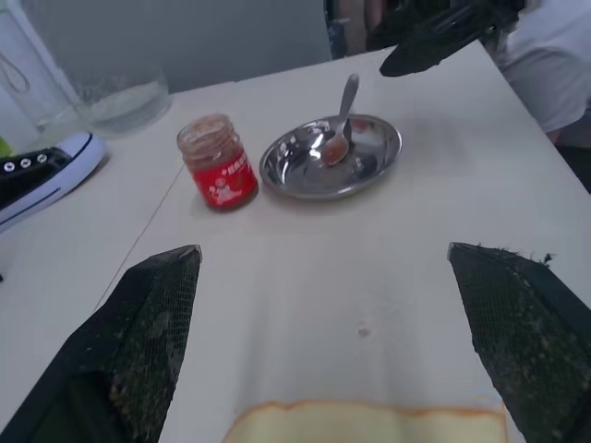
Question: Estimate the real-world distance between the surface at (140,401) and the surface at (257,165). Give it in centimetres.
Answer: 36.4 centimetres.

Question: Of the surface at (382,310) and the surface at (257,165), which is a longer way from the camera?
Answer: The surface at (257,165).

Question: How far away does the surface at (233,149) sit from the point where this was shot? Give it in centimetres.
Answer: 32.9 centimetres.

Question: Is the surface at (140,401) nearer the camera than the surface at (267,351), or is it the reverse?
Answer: The surface at (140,401).

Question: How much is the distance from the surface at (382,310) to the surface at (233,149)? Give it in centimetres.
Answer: 19.2 centimetres.

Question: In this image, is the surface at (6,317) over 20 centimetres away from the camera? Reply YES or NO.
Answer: YES.

